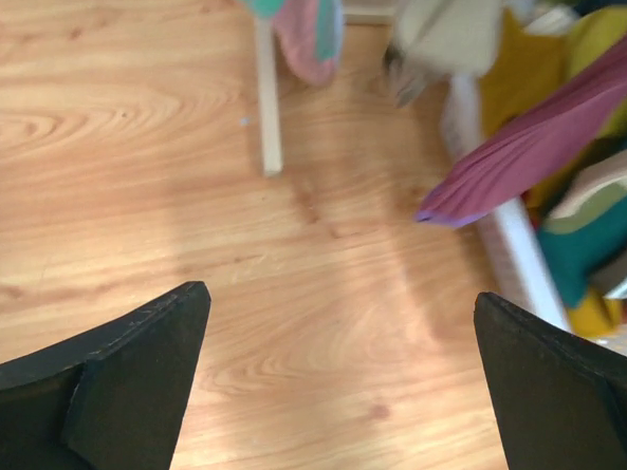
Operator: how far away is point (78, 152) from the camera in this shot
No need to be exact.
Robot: 33 centimeters
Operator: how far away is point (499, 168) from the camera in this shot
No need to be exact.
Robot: 22 centimeters
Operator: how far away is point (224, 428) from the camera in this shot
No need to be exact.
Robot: 33 centimeters
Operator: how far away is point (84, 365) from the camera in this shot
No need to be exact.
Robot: 8 centimeters
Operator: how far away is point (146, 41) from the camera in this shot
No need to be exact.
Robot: 35 centimeters
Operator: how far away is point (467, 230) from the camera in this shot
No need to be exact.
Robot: 38 centimeters
